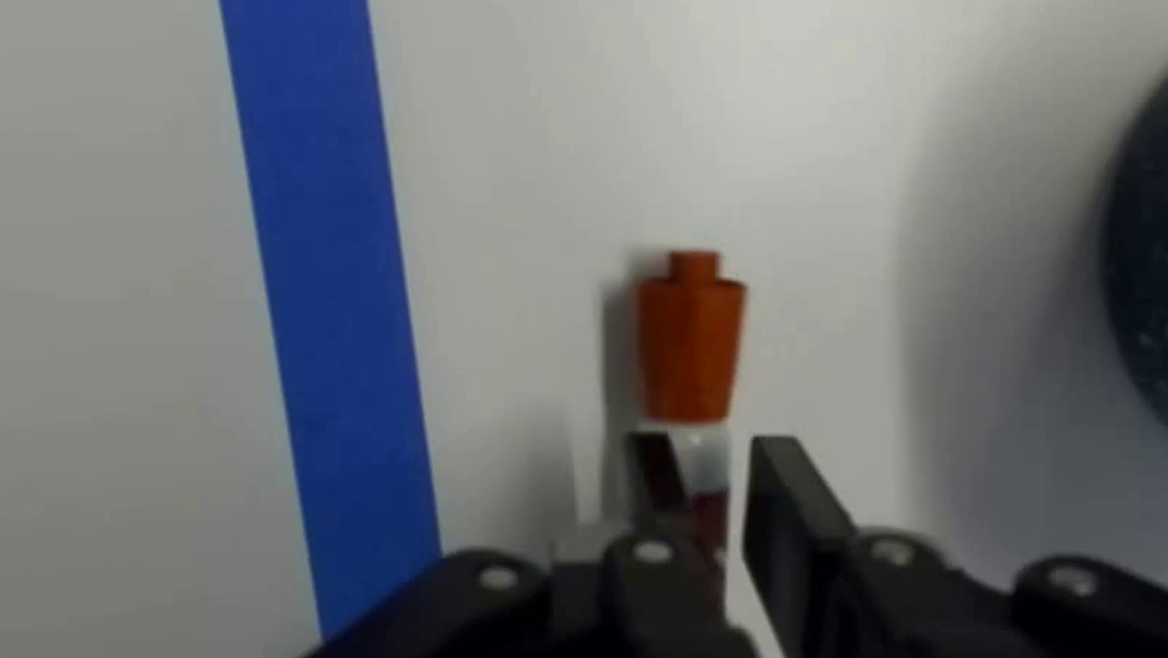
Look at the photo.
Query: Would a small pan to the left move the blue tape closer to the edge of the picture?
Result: no
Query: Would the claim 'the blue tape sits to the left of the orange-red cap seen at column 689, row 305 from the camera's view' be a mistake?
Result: no
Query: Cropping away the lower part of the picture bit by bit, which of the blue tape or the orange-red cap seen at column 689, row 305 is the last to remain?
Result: the orange-red cap
